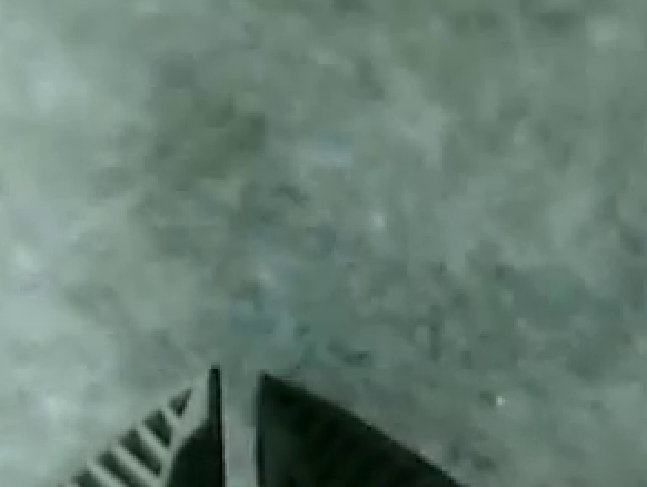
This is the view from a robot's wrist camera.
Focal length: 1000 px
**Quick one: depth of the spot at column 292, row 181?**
4.7 inches

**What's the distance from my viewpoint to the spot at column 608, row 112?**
4.7 inches

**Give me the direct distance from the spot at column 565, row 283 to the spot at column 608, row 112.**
0.8 inches

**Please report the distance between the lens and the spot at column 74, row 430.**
4.9 inches

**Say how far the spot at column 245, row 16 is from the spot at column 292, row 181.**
0.8 inches

